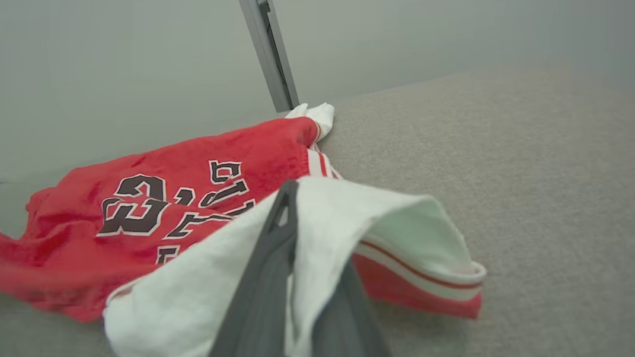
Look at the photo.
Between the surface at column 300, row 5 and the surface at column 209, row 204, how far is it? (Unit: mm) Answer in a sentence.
My estimate is 515 millimetres.
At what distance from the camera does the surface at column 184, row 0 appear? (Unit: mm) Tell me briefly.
581 millimetres from the camera.
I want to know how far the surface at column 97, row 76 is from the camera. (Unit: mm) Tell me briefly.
674 millimetres.
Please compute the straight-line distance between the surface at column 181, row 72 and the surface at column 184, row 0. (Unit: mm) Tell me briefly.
Around 155 millimetres.
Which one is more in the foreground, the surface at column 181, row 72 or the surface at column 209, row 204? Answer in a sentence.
The surface at column 209, row 204 is closer.
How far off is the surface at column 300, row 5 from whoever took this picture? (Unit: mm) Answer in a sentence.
It's about 586 millimetres away.
